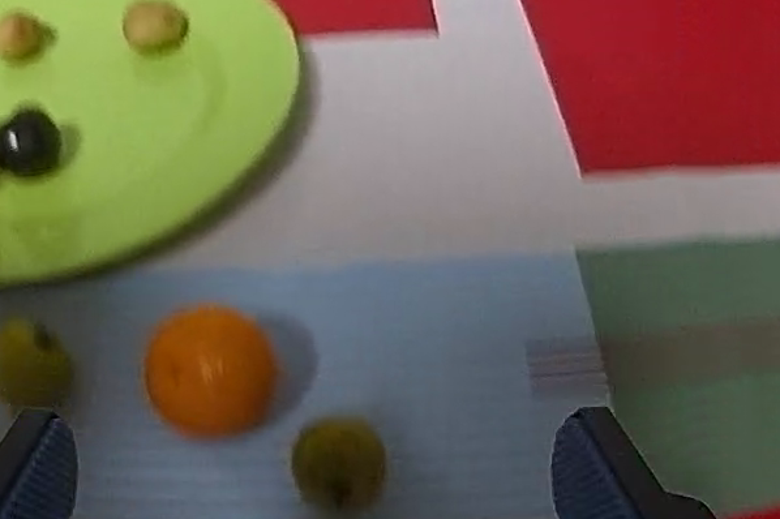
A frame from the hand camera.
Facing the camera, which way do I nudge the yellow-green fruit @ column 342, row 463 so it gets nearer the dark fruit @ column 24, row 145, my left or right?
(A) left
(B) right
B
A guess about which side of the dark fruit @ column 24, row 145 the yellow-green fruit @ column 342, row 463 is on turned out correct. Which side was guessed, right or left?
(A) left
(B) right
B
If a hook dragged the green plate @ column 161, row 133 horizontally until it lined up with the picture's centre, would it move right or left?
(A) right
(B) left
A
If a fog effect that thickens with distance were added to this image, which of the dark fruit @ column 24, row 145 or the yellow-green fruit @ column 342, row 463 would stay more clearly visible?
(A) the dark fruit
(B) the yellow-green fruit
B
